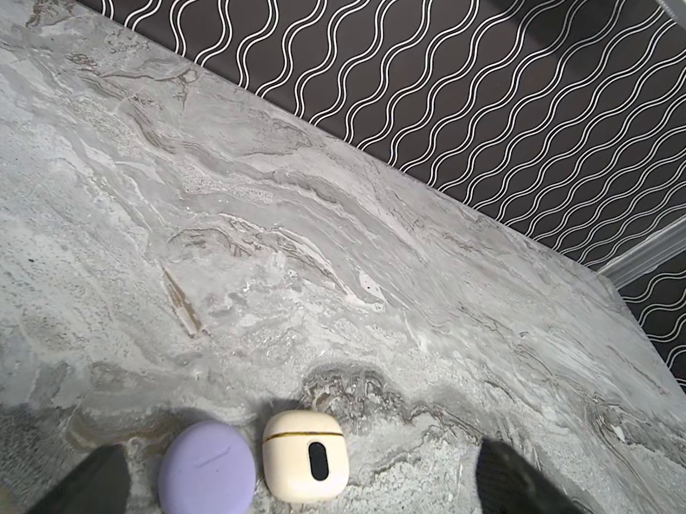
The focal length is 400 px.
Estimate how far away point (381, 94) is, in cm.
54.9
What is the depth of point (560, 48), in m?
0.524
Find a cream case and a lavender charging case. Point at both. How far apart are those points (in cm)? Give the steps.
Cream case: at (306, 452), depth ~ 22.9 cm
Lavender charging case: at (209, 464), depth ~ 20.4 cm
Offset across the image ~ 4.9 cm
Depth offset = 22.9 - 20.4 = 2.5 cm
Distance = sqrt(offset across the image**2 + depth offset**2) = sqrt(4.9**2 + 2.5**2) = 5.5 cm
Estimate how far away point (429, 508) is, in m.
0.279
